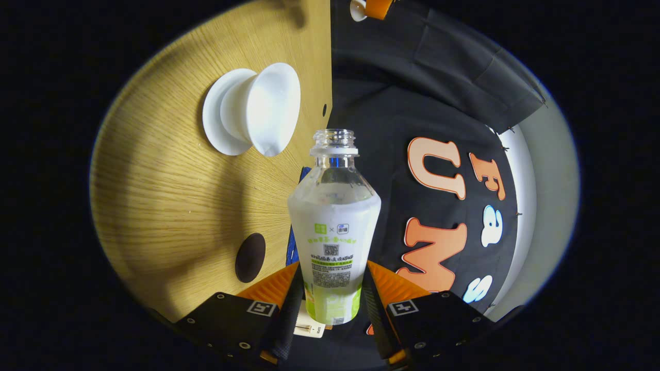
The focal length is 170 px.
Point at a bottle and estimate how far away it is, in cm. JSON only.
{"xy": [334, 226], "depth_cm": 8.5}
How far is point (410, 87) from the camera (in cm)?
68.2
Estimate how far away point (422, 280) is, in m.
0.483
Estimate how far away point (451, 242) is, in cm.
51.8
